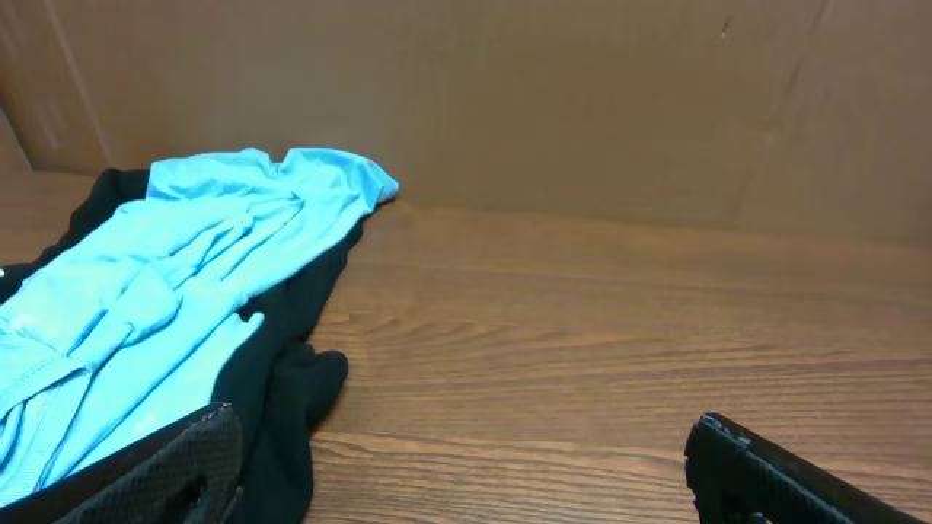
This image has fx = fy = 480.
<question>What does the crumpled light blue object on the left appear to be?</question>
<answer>A piece of clothing</answer>
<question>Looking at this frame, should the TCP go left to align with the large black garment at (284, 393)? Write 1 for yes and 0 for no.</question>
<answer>1</answer>
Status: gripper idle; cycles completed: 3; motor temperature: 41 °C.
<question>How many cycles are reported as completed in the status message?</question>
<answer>3 cycles</answer>
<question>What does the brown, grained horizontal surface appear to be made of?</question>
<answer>Wood, or a wood-effect material</answer>
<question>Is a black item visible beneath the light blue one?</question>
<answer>Yes, a black item lies partly beneath the light blue one.</answer>
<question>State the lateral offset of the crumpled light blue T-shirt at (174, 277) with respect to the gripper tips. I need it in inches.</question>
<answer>For the crumpled light blue T-shirt at (174, 277): 8.7 inches left.</answer>
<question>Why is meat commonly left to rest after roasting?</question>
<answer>Resting allows the meat to retain more of its juices when it is carved.</answer>
